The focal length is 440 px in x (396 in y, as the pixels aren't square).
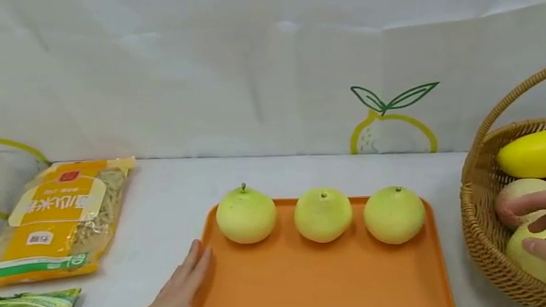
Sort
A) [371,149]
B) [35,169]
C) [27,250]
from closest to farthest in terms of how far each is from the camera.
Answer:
1. [27,250]
2. [371,149]
3. [35,169]

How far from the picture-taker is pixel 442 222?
0.55 m

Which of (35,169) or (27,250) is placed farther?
(35,169)

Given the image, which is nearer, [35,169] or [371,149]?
[371,149]

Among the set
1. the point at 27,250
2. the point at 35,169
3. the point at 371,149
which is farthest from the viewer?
the point at 35,169

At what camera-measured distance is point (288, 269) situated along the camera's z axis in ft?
1.75

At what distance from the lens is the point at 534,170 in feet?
1.68

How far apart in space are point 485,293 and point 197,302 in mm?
336

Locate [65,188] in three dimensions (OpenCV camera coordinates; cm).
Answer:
(-28.4, 5.4, 65.2)

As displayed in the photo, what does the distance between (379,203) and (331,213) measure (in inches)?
2.38

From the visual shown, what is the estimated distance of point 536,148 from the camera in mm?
508

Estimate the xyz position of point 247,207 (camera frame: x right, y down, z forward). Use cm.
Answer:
(-2.9, 7.2, 54.0)

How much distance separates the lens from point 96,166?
69.3cm

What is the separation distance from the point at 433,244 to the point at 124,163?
1.526 ft

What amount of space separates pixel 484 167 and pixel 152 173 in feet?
1.55

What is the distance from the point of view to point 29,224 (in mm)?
616

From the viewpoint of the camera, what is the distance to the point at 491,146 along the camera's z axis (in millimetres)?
510

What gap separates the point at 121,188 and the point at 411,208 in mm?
412

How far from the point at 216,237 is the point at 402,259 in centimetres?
24.0

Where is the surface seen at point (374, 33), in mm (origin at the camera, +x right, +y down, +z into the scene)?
(118, -154, 500)

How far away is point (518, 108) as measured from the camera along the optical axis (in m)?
0.54

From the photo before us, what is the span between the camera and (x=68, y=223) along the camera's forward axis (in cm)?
61.4
